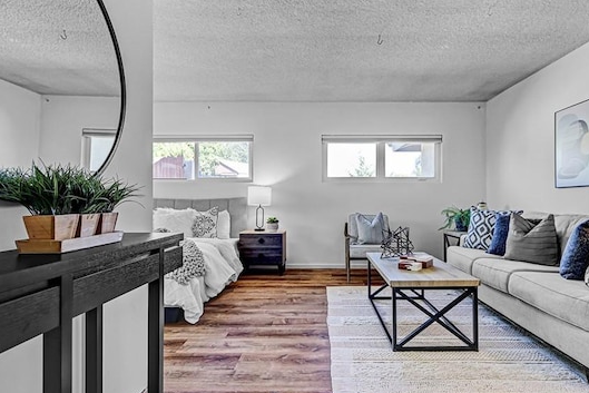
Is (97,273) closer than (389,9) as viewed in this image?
Yes

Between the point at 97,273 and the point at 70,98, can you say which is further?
the point at 70,98

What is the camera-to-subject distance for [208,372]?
2490 millimetres

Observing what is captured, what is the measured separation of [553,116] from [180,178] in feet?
15.9

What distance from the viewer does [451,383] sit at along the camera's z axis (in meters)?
2.26

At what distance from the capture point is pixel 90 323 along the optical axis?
5.39 feet

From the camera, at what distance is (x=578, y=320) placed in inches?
87.7

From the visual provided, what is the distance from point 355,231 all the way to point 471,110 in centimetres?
247

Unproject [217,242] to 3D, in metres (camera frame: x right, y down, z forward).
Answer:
(-0.88, 0.53, 4.95)

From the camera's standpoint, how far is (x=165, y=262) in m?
1.62

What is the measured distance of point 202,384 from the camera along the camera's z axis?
233 centimetres

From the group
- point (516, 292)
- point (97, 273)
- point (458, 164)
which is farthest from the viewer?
point (458, 164)

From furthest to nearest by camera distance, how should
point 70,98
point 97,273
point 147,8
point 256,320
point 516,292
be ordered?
1. point 256,320
2. point 516,292
3. point 147,8
4. point 70,98
5. point 97,273

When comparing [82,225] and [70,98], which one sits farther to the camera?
[70,98]

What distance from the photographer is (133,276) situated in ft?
4.37

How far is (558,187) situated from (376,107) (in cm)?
273

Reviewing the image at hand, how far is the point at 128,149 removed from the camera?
2.04m

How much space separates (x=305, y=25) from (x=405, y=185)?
3.35m

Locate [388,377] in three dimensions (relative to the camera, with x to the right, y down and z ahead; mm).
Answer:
(527, 1020, 2345)

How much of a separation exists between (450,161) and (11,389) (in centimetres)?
578

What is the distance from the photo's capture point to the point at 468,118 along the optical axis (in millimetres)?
6042

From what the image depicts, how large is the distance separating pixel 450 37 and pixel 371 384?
289cm

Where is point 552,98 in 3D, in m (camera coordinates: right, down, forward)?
(2.69, -1.02, 4.26)
